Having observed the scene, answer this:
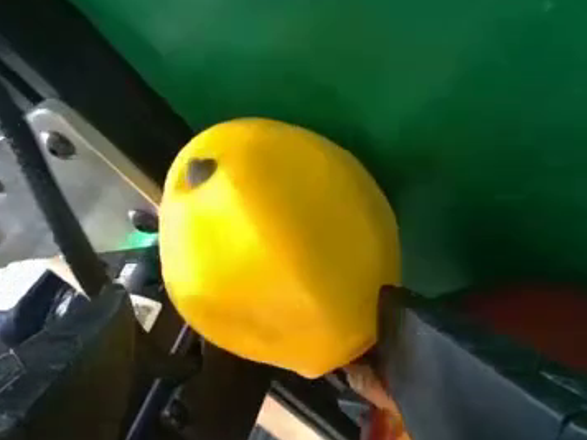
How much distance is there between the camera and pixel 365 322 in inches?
4.38

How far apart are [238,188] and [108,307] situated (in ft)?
0.110

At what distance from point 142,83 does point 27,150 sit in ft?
0.120

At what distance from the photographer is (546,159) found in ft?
0.375

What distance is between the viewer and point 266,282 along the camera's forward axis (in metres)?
0.105

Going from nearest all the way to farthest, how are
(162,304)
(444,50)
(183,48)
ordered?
(444,50)
(183,48)
(162,304)

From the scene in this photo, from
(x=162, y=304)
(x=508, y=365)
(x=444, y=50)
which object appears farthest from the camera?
(x=162, y=304)

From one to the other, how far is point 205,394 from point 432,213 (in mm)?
73

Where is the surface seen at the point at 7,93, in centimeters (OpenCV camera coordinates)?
(-6.7, -3.0, 11.6)

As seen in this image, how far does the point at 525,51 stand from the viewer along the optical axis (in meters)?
0.098

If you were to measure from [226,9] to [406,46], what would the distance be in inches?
1.45

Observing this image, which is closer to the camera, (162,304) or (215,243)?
(215,243)

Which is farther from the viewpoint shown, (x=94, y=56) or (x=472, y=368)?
(x=94, y=56)

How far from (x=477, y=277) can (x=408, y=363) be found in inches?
2.61

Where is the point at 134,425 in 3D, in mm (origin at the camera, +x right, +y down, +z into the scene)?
(-40, 52, 129)

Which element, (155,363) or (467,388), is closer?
(467,388)

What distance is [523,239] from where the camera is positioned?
0.135m

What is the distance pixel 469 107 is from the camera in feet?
0.362

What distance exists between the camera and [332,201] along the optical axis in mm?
110

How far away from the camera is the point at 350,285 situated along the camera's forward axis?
10.9 centimetres

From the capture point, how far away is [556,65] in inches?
3.86

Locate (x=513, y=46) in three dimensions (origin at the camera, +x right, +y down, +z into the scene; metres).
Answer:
(0.037, -0.030, 0.097)
